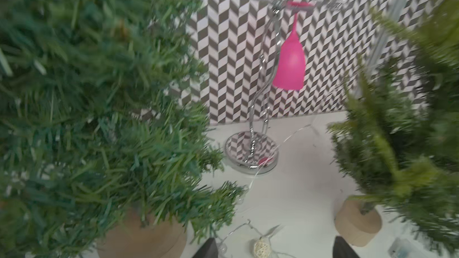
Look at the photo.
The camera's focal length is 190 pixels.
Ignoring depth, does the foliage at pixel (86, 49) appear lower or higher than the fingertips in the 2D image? higher
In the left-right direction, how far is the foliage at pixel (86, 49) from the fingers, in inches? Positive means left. 3.9
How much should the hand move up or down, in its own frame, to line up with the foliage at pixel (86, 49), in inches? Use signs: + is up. 3.0
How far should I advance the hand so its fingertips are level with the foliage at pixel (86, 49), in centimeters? 5.5
